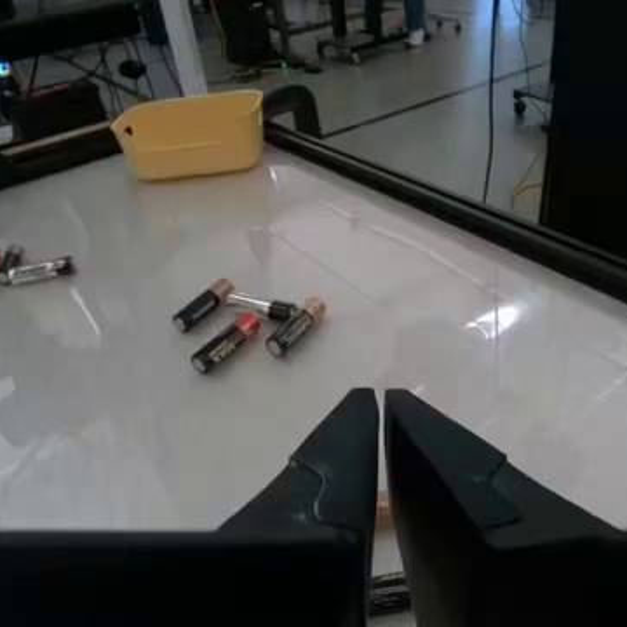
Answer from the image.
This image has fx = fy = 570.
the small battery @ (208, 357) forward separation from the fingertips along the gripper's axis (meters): 0.205
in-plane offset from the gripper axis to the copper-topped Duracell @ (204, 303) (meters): 0.092 to the left; 0.071 down
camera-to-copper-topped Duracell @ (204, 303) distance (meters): 0.383
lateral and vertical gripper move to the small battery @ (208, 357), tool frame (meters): 0.078 to the left; 0.083 down
